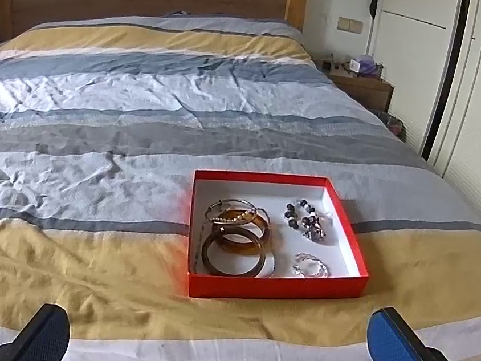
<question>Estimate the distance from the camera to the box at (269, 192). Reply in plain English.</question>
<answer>The z-distance from the camera to the box at (269, 192) is 0.536 m.</answer>
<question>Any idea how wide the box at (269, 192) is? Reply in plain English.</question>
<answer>The box at (269, 192) is approximately 0.216 m in width.</answer>
